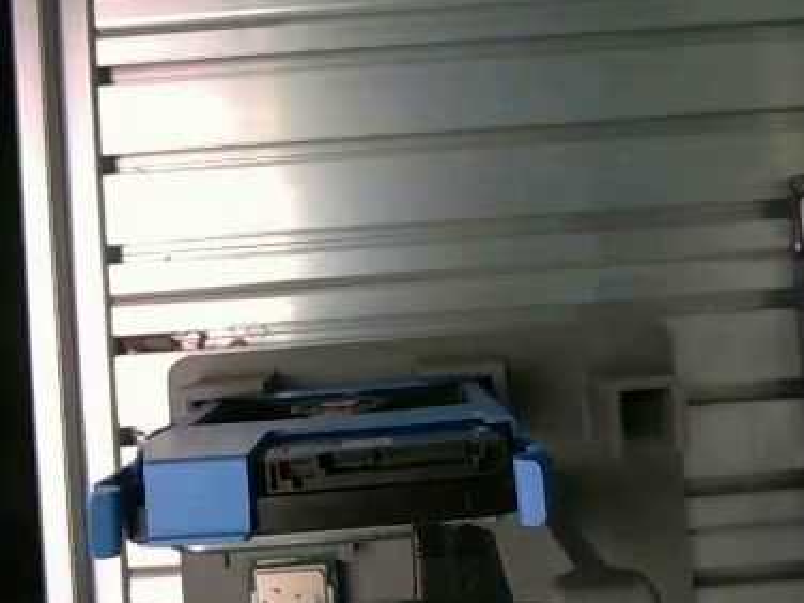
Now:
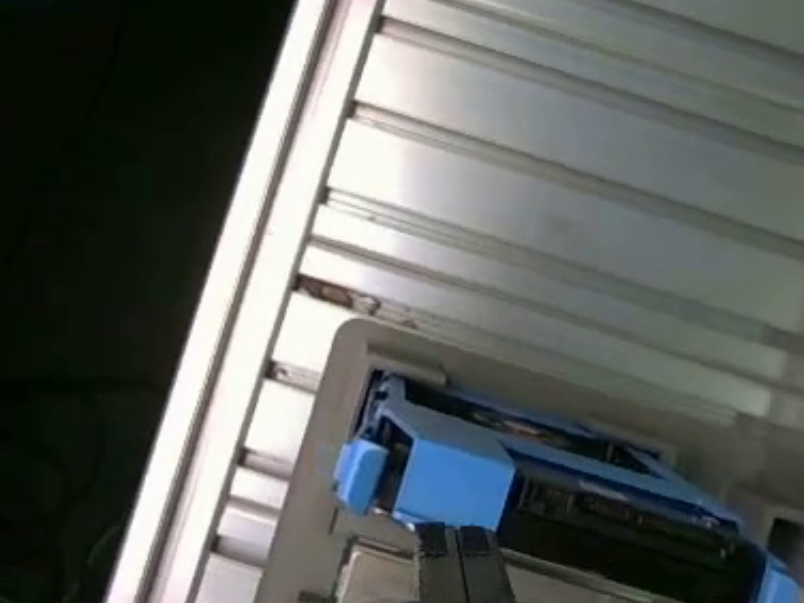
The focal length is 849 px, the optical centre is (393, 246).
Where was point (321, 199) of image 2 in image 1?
[111, 260]
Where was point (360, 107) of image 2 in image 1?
[117, 160]
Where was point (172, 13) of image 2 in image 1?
hidden
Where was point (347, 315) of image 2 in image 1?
[174, 358]
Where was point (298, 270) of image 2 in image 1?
[113, 334]
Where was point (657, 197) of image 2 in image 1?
[422, 135]
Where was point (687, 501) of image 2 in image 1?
[467, 418]
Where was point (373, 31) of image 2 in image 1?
[97, 84]
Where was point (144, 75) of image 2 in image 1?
hidden
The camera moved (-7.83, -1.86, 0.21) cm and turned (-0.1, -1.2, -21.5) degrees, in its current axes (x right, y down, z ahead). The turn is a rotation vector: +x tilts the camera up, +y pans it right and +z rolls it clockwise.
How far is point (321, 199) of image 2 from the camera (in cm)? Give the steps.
In image 1: (111, 260)
Lens distortion: small
Corrected for the turn = (111, 260) rotated by (0.1, 1.2, 21.5) degrees = (145, 158)
Disparity in x = 145 − 321 = -176 px
Pixels from centre = 145 − 393 = -248 px
Depth = (focal length × move right − pixels from centre × move ahead) ÷ disparity = (849 × (-7.83) − (-248) × 0.21) ÷ (-176) = (-6647.67 − (-52.08)) ÷ (-176) = -6595.59 ÷ (-176) = 37.5 cm
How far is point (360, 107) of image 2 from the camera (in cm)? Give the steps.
In image 1: (117, 160)
Lens distortion: small
Corrected for the turn = (117, 160) rotated by (0.1, 1.2, 21.5) degrees = (187, 68)
Disparity in x = 187 − 360 = -173 px
Pixels from centre = 187 − 393 = -206 px
Depth = (focal length × move right − pixels from centre × move ahead) ÷ disparity = (849 × (-7.83) − (-206) × 0.21) ÷ (-173) = (-6647.67 − (-43.26)) ÷ (-173) = -6604.41 ÷ (-173) = 38.2 cm
